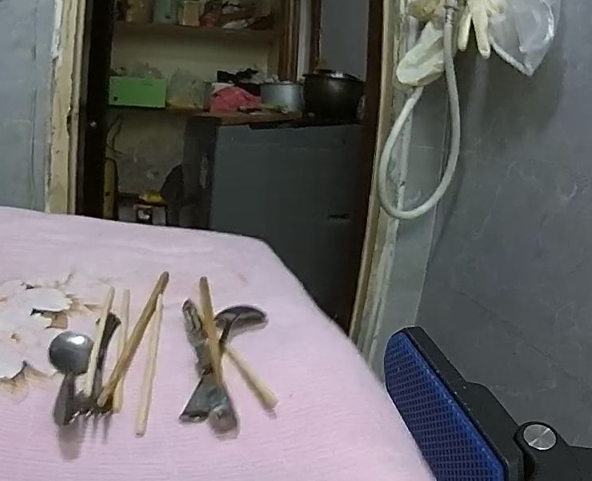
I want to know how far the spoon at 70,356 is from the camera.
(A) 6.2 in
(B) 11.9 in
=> B
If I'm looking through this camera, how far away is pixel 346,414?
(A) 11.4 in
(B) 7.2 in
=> A
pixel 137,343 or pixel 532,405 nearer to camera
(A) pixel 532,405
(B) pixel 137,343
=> B
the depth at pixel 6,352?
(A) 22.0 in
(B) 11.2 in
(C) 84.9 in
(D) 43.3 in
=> B
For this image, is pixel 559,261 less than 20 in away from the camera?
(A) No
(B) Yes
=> A
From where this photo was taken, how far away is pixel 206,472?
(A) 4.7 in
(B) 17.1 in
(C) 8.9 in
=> C
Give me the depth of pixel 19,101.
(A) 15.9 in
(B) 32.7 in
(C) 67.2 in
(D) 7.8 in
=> B
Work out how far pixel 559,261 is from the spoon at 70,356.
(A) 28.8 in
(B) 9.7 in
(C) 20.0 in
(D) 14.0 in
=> A
